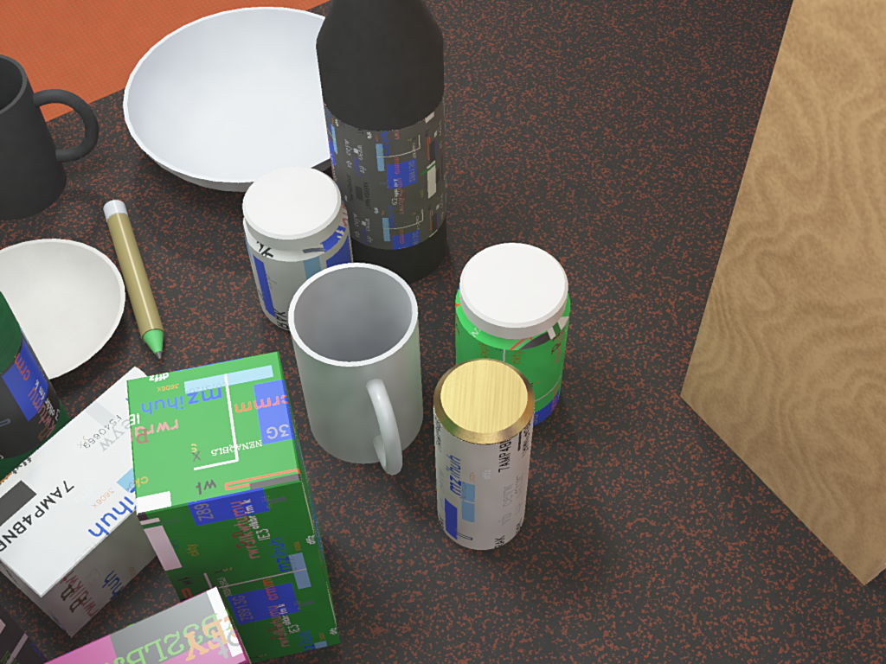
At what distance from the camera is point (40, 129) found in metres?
0.814

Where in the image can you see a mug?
(350, 392)

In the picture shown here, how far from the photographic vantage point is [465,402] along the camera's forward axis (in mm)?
587

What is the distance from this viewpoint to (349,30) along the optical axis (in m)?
0.640

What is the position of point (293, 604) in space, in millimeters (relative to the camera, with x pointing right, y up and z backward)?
(-78, -143, -593)

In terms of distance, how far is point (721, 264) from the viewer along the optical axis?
63.2 cm

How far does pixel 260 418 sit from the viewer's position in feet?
1.679

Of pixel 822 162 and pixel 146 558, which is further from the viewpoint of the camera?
pixel 146 558

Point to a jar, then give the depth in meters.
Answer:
[292, 233], 0.698 meters

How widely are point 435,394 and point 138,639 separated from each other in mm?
192

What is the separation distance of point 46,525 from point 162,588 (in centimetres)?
8.1

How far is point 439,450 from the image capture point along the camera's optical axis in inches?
24.11

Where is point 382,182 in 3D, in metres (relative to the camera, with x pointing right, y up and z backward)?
(-0.038, 0.094, -0.718)

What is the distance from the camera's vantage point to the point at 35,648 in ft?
1.863

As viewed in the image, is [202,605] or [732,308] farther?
[732,308]

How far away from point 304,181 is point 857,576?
0.414 metres

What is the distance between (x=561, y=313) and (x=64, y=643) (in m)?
0.344

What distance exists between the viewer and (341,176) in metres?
0.733
